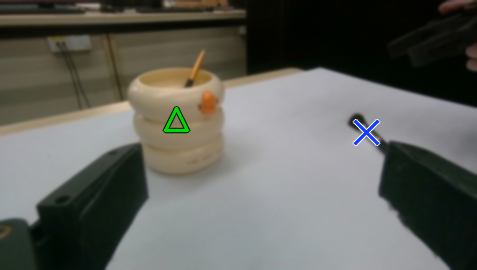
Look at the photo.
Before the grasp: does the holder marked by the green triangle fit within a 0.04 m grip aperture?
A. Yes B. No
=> B.
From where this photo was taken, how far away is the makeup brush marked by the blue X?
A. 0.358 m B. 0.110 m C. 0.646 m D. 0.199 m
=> A.
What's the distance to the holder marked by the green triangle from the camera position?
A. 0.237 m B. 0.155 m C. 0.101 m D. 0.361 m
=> A.
